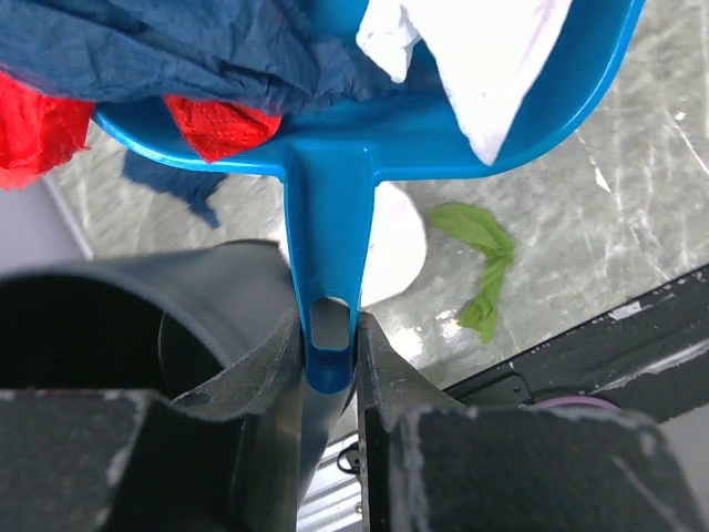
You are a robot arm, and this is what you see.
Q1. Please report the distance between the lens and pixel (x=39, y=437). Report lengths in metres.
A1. 0.03 m

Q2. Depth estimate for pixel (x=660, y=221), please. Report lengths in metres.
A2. 0.41 m

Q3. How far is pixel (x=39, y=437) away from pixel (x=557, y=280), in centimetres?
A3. 45 cm

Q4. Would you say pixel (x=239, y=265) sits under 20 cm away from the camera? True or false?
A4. false

